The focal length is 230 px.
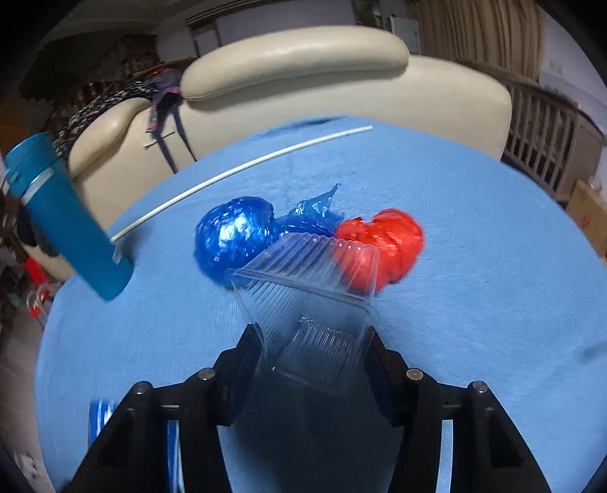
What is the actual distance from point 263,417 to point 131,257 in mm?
276

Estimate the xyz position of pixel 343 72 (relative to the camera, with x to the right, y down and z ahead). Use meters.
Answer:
(0.079, -0.417, 0.367)

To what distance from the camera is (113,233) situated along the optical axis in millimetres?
318

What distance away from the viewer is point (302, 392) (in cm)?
13.2

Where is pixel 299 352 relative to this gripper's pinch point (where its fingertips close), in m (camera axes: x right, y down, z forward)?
(-0.006, 0.021, 0.021)

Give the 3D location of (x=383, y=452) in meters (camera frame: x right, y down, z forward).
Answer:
(0.044, 0.108, 0.098)

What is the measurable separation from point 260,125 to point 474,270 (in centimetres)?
51.0

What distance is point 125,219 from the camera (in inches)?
13.36

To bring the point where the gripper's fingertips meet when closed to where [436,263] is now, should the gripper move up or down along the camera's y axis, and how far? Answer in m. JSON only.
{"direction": "up", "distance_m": 0.039}

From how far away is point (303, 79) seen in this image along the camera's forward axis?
0.381 m

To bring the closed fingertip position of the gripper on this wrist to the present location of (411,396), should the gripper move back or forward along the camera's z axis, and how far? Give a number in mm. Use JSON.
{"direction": "back", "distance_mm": 62}

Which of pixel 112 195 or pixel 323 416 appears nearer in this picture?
pixel 323 416

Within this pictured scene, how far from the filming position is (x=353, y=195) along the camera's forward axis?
258mm

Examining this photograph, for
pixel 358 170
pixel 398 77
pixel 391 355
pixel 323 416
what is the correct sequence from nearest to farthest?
1. pixel 391 355
2. pixel 323 416
3. pixel 358 170
4. pixel 398 77

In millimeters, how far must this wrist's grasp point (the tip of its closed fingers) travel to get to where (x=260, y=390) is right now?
55

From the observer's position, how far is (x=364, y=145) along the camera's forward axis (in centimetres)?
35.5

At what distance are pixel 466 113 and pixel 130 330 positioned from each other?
2.506 ft

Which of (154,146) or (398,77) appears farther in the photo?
(154,146)

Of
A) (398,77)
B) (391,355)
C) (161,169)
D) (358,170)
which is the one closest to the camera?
(391,355)

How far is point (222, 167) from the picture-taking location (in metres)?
0.383

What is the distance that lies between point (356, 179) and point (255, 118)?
1.100 feet

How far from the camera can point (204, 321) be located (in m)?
0.177

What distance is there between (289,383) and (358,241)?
10.1 centimetres

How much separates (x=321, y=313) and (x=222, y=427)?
0.107m

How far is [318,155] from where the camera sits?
13.68 inches

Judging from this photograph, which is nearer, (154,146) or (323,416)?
(323,416)

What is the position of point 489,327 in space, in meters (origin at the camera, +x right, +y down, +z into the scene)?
(0.137, 0.046, 0.132)
